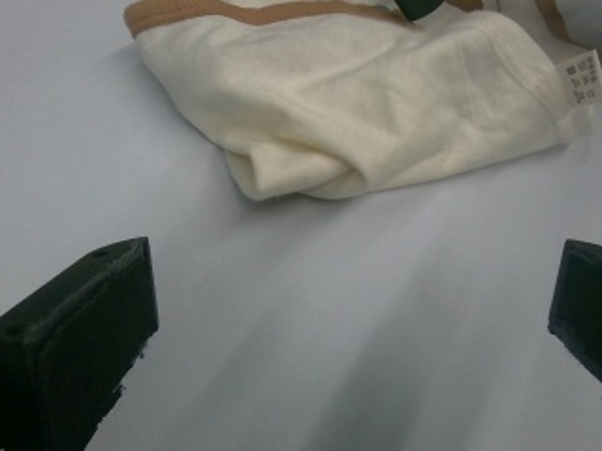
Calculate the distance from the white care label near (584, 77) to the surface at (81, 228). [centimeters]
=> About 20.8 cm.
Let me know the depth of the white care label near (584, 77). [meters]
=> About 0.165 m from the camera.
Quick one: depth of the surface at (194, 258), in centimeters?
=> 14.7 cm from the camera.
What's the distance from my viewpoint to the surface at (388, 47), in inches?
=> About 6.3 in.
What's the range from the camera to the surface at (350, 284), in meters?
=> Looks like 0.146 m.
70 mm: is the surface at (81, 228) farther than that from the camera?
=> Yep
